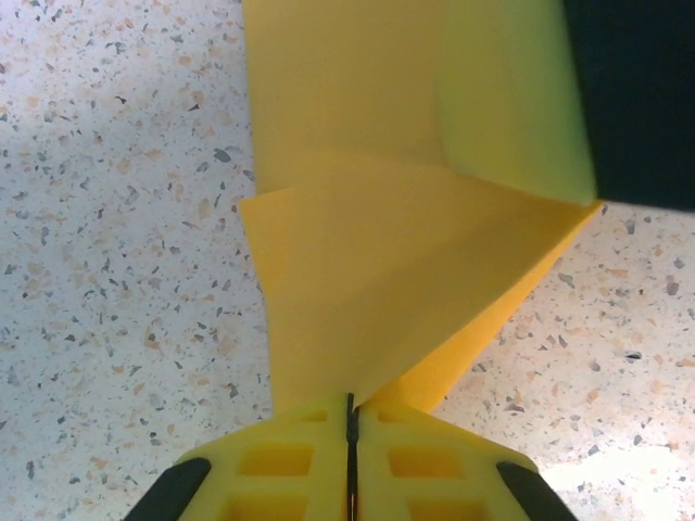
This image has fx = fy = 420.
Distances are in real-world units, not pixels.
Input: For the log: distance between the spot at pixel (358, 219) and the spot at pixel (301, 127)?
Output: The vector from the spot at pixel (358, 219) to the spot at pixel (301, 127) has a length of 0.028 metres.
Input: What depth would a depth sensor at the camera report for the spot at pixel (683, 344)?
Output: Seen from the camera, the spot at pixel (683, 344) lies at a depth of 0.097 metres.
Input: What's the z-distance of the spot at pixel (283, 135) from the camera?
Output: The depth of the spot at pixel (283, 135) is 0.110 metres.
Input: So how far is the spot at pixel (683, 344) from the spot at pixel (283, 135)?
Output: Between the spot at pixel (683, 344) and the spot at pixel (283, 135), the distance is 0.108 metres.
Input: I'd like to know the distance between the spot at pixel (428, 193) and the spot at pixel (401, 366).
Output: In the real scene, the spot at pixel (428, 193) and the spot at pixel (401, 366) are separated by 0.043 metres, point to point.
